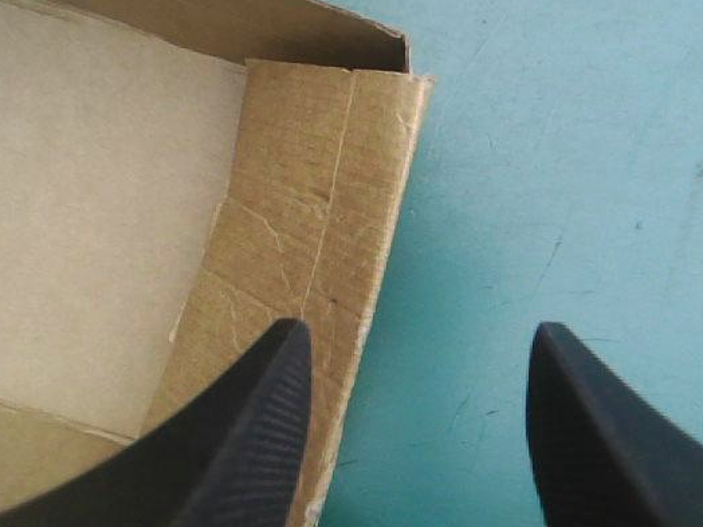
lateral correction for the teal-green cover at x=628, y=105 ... right
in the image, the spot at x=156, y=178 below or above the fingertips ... above
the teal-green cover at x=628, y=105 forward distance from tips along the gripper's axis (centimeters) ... 19.4
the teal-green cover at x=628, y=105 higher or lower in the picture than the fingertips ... higher
